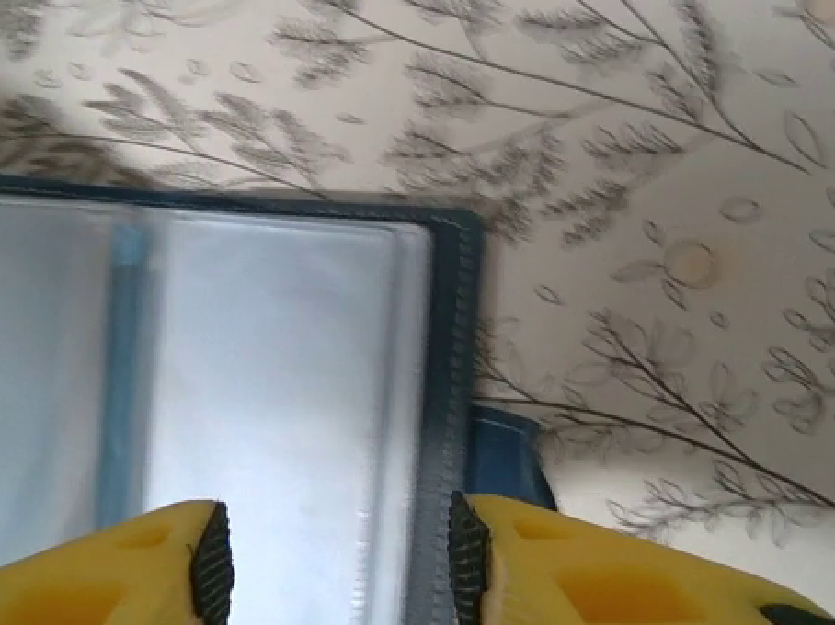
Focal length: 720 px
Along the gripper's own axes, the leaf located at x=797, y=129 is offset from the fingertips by 8.9 centimetres right, 3.6 centimetres up and 6.3 centimetres forward.
